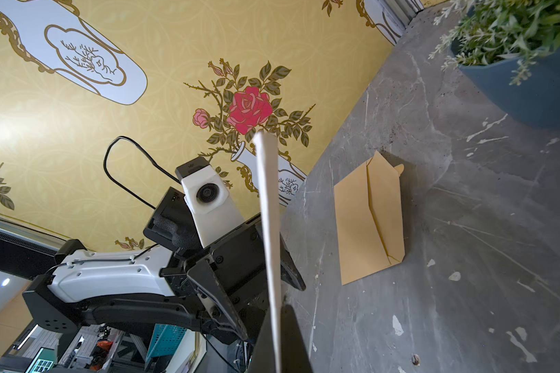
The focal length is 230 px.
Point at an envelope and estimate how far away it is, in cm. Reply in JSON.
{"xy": [368, 194], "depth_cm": 42.8}
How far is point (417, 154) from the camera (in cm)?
38.3
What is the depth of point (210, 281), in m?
0.200
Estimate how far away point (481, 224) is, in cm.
26.5
